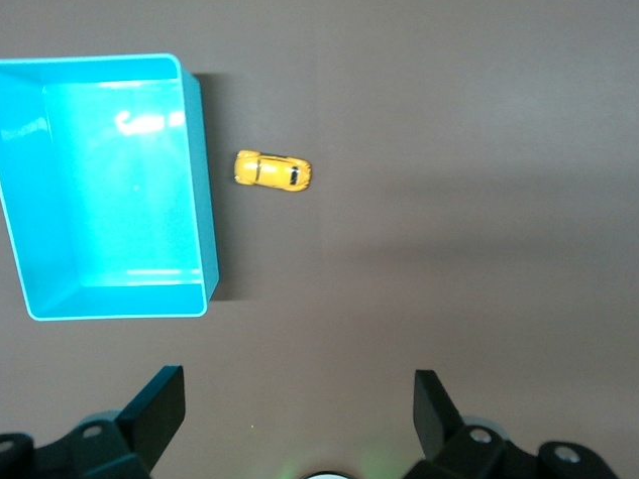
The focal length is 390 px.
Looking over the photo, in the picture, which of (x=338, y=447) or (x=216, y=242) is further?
(x=338, y=447)

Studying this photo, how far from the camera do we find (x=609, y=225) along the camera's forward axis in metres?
0.580

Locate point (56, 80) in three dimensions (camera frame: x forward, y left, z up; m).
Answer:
(0.525, 0.352, 0.213)

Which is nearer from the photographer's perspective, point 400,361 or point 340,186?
point 340,186

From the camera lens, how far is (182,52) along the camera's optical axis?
53.3 centimetres

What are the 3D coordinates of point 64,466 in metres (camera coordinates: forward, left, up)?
(0.097, 0.064, -0.057)

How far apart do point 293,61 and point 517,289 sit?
47.8cm

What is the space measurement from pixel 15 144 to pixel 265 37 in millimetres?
344

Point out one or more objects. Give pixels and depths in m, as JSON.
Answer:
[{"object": "car", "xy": [273, 171], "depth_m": 0.539}, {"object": "bin", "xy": [206, 181], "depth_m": 0.553}]

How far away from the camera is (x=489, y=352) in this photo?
2.069ft

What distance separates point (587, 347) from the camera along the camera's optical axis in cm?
62.7

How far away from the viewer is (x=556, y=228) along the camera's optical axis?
58.2 centimetres

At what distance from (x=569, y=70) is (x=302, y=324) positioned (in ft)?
1.740

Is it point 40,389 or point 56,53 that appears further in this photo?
point 40,389

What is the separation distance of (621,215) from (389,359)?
0.415 m

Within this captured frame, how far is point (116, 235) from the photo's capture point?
59.2 cm

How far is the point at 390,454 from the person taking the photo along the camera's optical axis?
0.679 meters

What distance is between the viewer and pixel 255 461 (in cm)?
68.6
